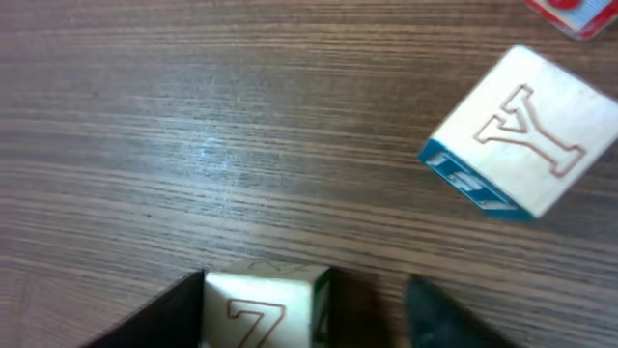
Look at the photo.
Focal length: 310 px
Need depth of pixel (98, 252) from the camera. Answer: About 13.1 centimeters.
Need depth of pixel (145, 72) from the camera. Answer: About 13.7 centimeters.
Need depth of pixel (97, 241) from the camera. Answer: About 13.1 centimeters.
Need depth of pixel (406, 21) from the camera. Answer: About 11.3 centimeters.
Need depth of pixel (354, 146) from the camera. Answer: About 11.1 centimeters.
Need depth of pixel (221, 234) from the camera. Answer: About 11.9 centimeters.
